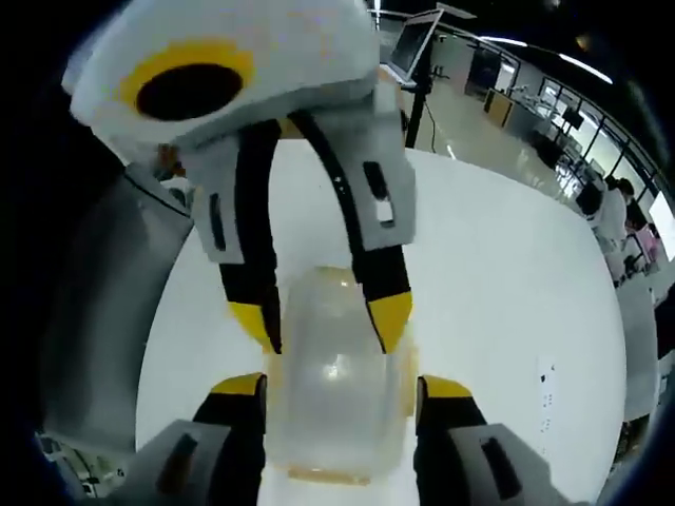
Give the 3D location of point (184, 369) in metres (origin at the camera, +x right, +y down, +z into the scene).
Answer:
(-0.192, 0.125, 0.207)

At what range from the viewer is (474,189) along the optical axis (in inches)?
15.33

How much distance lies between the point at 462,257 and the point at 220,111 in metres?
0.336

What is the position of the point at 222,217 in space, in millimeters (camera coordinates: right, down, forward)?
(-50, -22, 84)

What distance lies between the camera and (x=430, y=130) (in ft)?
6.962

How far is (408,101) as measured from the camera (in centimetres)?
246.6

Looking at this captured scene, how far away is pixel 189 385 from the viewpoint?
0.649 feet

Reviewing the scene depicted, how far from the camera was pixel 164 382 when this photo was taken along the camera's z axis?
0.636 feet

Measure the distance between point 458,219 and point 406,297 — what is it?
31.7 cm

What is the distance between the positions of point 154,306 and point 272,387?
23.6 cm

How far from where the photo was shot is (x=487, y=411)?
0.185 m

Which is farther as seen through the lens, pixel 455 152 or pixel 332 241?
pixel 455 152

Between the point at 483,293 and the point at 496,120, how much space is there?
4.832 meters

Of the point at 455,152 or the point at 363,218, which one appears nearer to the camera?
the point at 363,218

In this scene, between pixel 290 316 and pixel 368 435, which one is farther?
pixel 290 316

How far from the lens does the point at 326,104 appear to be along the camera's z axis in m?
0.057

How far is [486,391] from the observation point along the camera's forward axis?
0.652 ft

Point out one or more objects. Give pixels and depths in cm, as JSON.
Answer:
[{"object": "container", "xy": [335, 396], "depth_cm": 20.6}]
